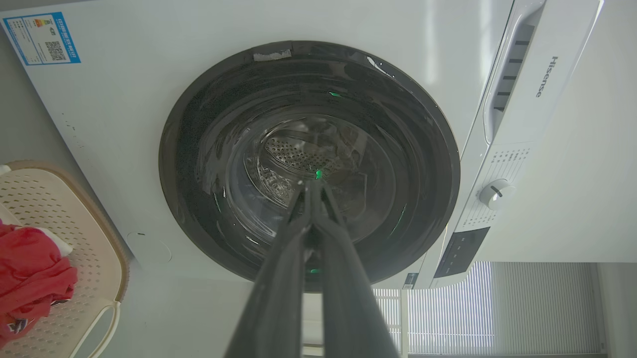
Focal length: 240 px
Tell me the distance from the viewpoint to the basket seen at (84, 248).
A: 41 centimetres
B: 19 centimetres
A: 41 centimetres
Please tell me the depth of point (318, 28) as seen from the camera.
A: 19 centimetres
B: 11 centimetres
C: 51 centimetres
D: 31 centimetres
D: 31 centimetres
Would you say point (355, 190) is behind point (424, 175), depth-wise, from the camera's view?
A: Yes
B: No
A: Yes
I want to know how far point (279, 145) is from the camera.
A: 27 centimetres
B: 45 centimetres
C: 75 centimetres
B: 45 centimetres
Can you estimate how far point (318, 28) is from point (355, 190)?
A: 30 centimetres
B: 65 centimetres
A: 30 centimetres
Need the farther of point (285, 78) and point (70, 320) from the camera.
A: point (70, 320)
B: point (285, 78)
A: point (70, 320)
